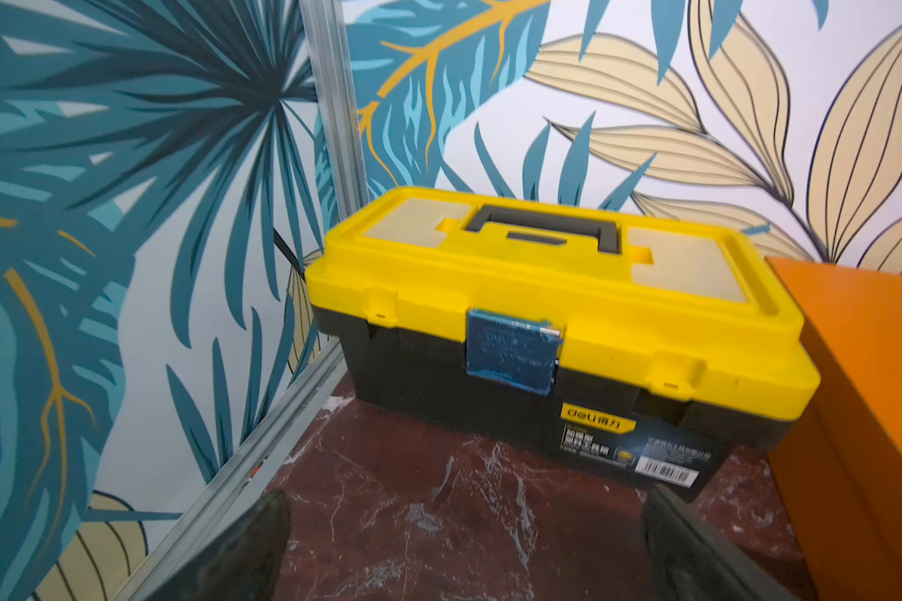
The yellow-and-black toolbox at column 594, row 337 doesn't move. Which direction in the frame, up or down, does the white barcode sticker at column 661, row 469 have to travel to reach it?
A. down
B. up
B. up
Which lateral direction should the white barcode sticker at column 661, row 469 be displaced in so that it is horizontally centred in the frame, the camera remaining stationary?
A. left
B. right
A. left
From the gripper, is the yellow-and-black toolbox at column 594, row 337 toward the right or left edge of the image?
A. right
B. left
A. right
